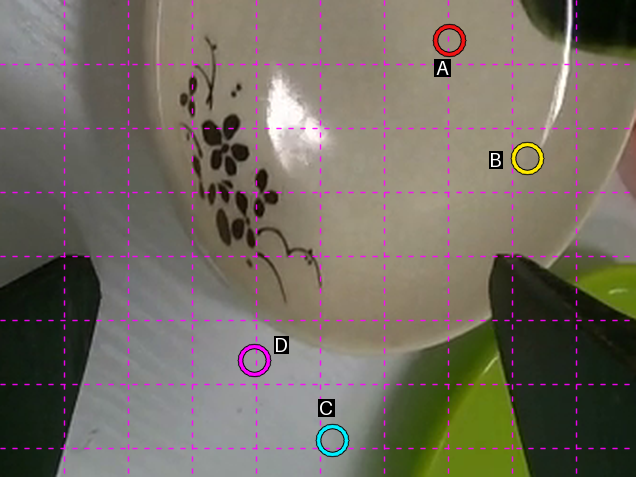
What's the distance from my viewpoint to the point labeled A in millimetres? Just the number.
185

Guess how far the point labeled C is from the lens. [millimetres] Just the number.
209

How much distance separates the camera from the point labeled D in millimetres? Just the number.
184

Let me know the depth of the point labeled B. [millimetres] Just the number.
215

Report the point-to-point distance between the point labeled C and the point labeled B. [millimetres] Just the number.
98

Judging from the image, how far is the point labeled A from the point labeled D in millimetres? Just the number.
94

